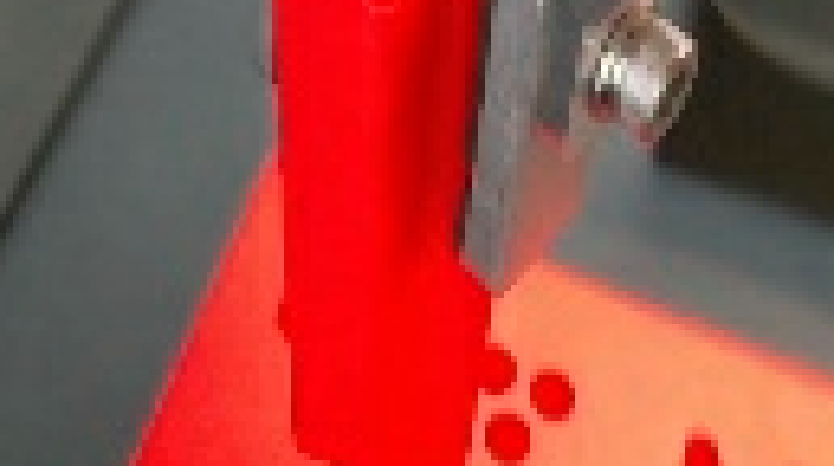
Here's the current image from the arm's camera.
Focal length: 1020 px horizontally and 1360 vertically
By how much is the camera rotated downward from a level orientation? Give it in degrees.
50 deg
